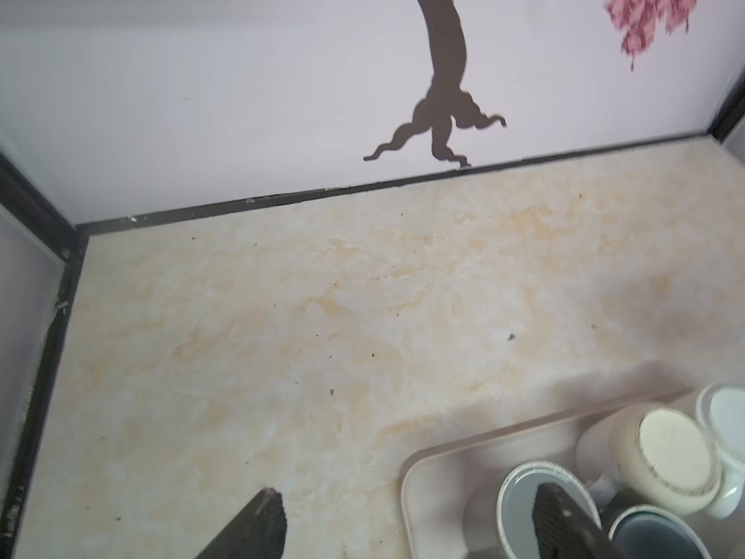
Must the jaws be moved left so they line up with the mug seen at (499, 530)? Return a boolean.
False
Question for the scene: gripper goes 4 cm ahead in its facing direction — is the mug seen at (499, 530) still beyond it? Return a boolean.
True
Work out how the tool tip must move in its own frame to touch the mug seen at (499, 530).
Right: 6.7 cm, down: 15.6 cm, forward: 9.7 cm
